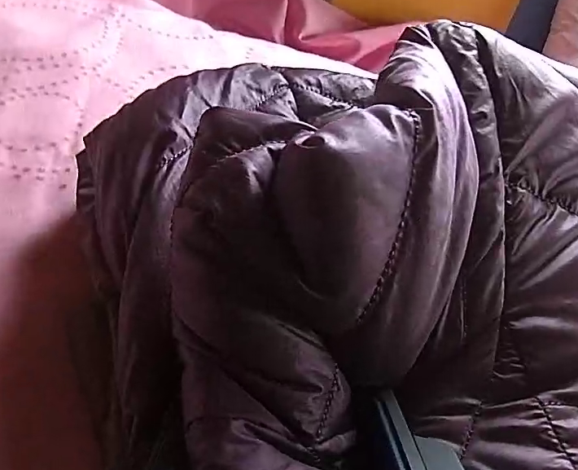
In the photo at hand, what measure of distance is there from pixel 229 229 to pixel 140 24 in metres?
0.30

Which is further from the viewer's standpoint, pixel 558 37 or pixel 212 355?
pixel 558 37

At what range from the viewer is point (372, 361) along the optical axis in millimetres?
108

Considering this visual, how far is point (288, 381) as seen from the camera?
98mm

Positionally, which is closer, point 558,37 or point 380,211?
point 380,211

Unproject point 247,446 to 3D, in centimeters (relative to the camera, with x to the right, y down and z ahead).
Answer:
(-0.8, 4.1, 9.2)

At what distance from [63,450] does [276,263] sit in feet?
0.38

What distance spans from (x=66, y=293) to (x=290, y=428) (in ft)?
0.43

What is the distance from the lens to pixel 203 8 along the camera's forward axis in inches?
32.04

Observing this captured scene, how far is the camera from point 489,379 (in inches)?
4.99

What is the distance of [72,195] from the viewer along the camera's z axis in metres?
0.22

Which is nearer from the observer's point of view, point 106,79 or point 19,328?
point 19,328

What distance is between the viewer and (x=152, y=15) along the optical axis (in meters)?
0.36

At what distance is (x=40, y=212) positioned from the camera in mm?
208

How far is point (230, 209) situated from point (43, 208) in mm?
146

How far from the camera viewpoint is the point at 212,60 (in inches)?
13.29

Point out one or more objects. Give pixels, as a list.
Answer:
- dark purple quilted puffer jacket (446,242)

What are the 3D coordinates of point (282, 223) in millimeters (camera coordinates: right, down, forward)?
(-1, -2, 103)
